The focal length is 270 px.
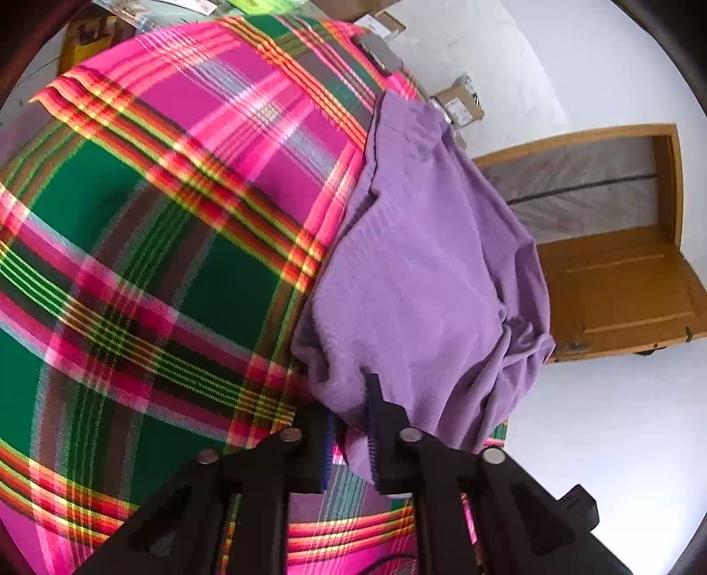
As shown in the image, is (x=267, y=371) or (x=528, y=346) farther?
(x=528, y=346)

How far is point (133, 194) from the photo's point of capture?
0.073m

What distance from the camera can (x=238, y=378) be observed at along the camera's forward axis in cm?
10.2

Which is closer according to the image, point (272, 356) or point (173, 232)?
point (173, 232)

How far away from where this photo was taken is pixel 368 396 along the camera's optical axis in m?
0.109

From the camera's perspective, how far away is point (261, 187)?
0.391 feet

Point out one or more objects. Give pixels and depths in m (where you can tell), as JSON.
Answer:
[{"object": "purple fleece garment", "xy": [424, 266], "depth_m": 0.199}, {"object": "wooden door", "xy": [619, 283]}]

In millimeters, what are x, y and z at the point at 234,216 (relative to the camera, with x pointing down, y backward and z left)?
(-42, -108, 51)

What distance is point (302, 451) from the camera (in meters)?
0.078

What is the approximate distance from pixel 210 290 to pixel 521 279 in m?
0.417

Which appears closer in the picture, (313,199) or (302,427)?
(302,427)

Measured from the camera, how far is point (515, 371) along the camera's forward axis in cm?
28.4

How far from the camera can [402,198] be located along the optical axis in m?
0.198

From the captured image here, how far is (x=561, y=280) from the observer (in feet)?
4.208

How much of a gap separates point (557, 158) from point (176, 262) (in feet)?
6.362

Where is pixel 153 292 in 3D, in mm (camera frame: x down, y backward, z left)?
(-7, -80, 72)

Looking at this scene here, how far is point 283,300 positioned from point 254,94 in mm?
127

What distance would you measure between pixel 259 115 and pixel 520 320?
0.419 meters
